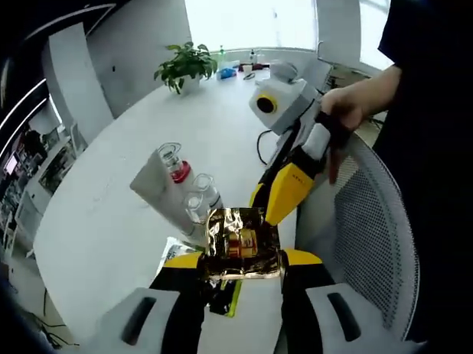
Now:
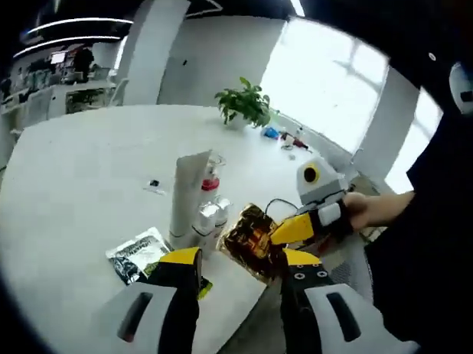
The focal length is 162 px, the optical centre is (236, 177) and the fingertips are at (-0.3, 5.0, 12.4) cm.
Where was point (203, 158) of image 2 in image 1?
[154, 161]
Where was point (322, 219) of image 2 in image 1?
[313, 155]
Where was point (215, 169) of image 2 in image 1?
[176, 156]
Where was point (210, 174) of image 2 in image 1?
[175, 165]
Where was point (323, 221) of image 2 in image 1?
[315, 156]
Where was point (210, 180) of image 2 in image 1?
[179, 169]
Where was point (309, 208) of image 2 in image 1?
[287, 138]
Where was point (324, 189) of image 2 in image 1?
[290, 112]
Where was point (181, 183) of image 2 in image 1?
[152, 198]
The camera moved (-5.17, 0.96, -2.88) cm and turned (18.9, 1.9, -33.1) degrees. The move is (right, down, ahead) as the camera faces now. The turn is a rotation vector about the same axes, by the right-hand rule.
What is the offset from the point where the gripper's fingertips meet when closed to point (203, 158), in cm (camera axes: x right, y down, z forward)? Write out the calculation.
Match in image 1: (154, 161)
Lens distortion: too large to triangulate
Depth: about 21.0 cm
Right of the camera = (x - centre x) * depth / focal length = (203 - 236) * 21.0 / 162 = -4.3 cm
Down from the camera = (y - centre y) * depth / focal length = (158 - 177) * 21.0 / 162 = -2.5 cm
Offset = (right, down, depth) - fingertips = (-4.3, -2.5, 21.0) - (-0.3, 5.0, 12.4) = (-4.0, -7.5, 8.6) cm
Would closing now pinch that exact spot? no
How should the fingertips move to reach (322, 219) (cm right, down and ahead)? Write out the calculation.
Match in image 1: (313, 155)
Lens distortion: too large to triangulate
Depth: about 15.7 cm
Right of the camera: about 9.5 cm
Down from the camera: about 4.6 cm
Offset = (right, down, depth) - fingertips = (9.5, 4.6, 15.7) - (-0.3, 5.0, 12.4) = (9.8, -0.4, 3.3) cm
Would closing now pinch that exact spot? no
